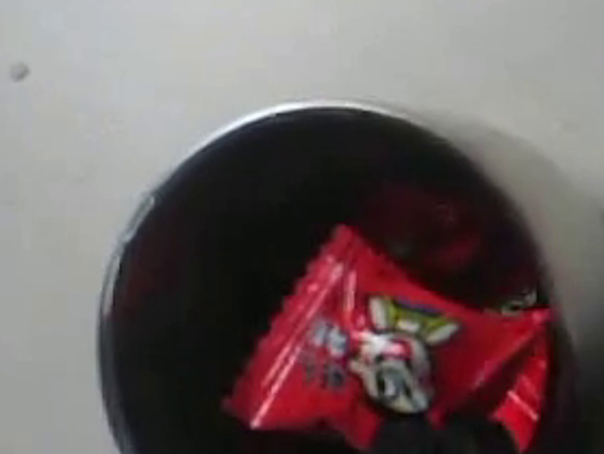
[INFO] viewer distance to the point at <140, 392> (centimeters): 15.5
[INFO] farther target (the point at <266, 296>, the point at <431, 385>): point at <266, 296>
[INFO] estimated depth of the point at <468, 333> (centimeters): 14.1
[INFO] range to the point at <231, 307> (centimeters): 17.5
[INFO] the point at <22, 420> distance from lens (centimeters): 25.3
